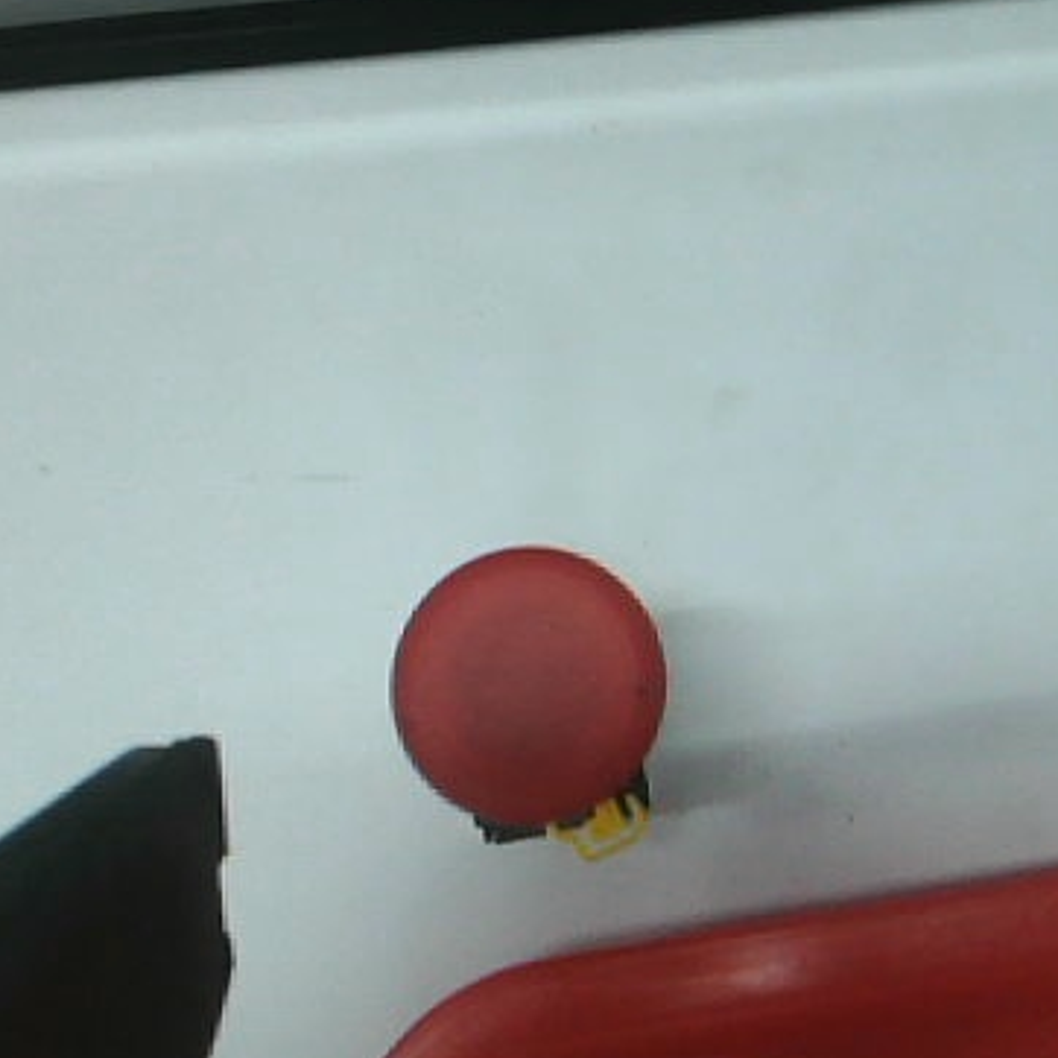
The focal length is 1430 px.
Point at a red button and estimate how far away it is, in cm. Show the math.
Pixel: (527, 664)
Opposite edges: (467, 808), (590, 563)
Apparent size = √((590 − 467)² + (808 − 563)²) = 274 px
Actual size ≈ 3.9 cm
Distance from the camera = focal length × actual size / apparent size = 1430 × 3.9 / 274 = 20.4 cm
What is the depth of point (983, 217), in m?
0.312
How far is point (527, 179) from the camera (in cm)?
31.1
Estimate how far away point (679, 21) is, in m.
0.324
